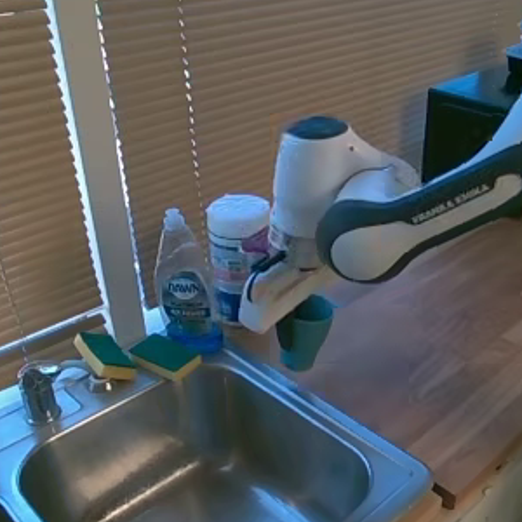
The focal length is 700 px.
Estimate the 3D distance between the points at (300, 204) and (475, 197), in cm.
21.7
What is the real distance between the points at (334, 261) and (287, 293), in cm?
16.1
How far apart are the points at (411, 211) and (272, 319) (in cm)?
26.6
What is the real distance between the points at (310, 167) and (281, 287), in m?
0.164
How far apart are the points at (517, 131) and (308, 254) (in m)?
0.295
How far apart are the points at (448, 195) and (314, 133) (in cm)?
18.1
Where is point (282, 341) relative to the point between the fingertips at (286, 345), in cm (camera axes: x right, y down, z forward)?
-0.5, -0.6, -1.3
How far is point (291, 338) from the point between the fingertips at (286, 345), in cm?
2.9
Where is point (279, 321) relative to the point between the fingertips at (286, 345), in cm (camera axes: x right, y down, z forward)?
-0.9, -3.8, -4.1
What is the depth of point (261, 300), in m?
0.859
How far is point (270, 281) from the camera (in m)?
0.858
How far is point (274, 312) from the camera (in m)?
0.893
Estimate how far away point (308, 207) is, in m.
0.824
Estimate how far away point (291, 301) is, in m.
0.922
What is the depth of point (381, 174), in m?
0.797
